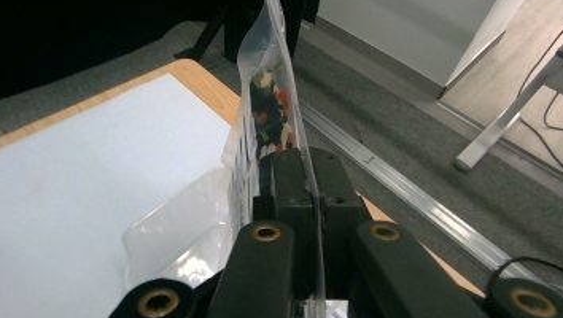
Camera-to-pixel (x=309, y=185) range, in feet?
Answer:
about 0.3 feet
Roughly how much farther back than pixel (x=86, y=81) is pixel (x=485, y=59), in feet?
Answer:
about 1.6 feet
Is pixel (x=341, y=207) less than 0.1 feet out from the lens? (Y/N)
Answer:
N
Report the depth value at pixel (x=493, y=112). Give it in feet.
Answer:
about 5.4 feet
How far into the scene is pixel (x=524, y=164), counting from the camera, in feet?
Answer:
about 4.7 feet
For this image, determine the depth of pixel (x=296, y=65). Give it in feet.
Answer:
about 5.5 feet
